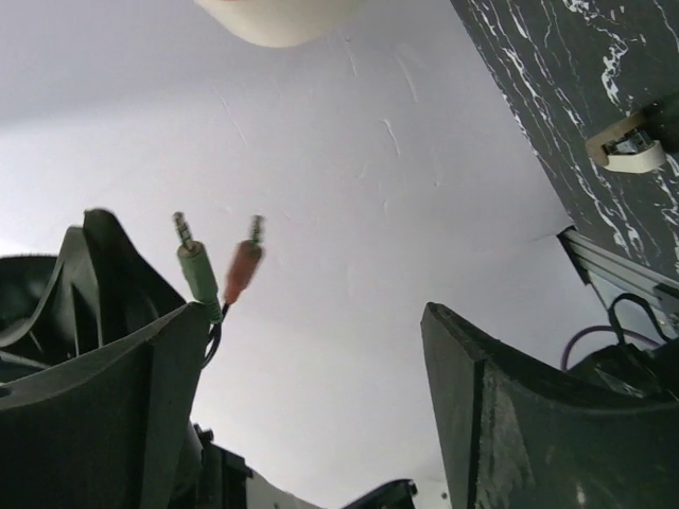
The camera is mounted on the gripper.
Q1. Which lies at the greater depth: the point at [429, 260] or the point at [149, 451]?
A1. It would be the point at [429, 260].

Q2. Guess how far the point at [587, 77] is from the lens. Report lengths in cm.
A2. About 38.4cm.

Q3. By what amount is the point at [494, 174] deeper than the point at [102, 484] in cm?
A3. About 60.9cm further away.

